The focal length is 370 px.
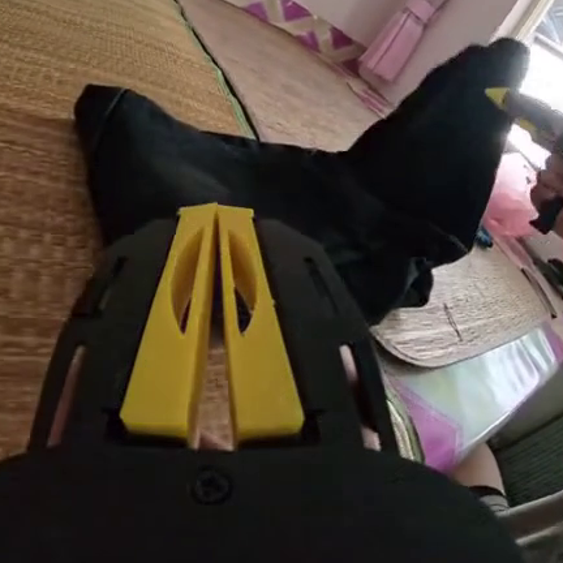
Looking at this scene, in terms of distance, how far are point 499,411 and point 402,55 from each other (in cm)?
224.9

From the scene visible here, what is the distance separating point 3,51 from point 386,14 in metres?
2.58

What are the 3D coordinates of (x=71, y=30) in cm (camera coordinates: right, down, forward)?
(-32.7, -38.7, 42.1)

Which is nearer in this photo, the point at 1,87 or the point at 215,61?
the point at 1,87

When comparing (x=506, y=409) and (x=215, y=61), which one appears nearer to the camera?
(x=506, y=409)

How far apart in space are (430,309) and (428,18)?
2217 mm

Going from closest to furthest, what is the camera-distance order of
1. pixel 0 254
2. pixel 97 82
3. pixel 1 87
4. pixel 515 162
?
pixel 0 254 → pixel 1 87 → pixel 97 82 → pixel 515 162

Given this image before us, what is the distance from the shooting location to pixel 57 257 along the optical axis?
21.7cm

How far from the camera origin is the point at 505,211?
3.964ft

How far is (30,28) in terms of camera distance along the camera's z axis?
359 millimetres

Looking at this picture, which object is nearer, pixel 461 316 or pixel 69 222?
pixel 69 222

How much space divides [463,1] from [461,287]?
210.4 cm

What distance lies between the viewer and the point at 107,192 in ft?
0.81

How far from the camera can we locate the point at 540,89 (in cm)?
157.4

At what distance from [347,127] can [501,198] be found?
69.3 centimetres

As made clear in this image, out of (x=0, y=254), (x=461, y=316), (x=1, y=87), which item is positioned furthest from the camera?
(x=461, y=316)

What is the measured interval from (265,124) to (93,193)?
40.6 cm

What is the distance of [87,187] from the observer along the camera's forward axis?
0.27 m

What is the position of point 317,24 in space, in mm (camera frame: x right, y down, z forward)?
(285, -1609, 1966)

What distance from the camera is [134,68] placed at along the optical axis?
45.3cm

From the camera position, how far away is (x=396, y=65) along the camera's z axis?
2.04 meters

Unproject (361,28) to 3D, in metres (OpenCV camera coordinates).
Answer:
(0.611, -1.671, 2.086)

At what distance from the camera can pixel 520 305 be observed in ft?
2.81
